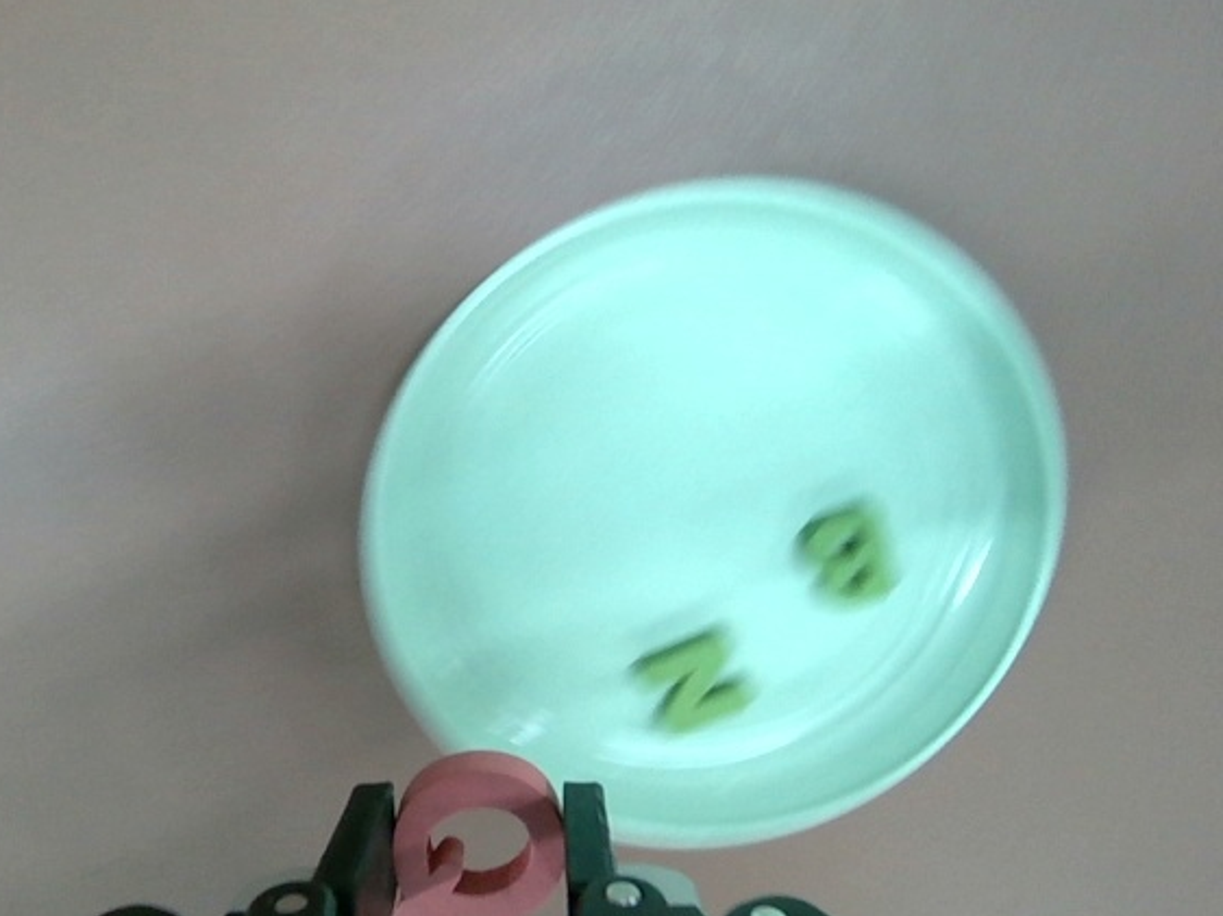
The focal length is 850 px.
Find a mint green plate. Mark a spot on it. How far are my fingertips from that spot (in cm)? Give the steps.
Where the fingertips would meet: pixel (476, 828), depth ≈ 16.4 cm
Mint green plate: pixel (717, 364), depth ≈ 24.8 cm
Ahead = object depth - fingertip depth = 24.8 - 16.4 = 8.4 cm
Right of the fingertips ≈ 6.5 cm
Down from the fingertips ≈ -10.6 cm
Straight-line distance = sqrt(ahead^2 + right^2 + down^2) = sqrt(8.4^2 + 6.5^2 + (-10.6)^2) = 15.0 cm
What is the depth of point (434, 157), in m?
0.233
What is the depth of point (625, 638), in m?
0.276
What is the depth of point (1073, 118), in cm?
22.9
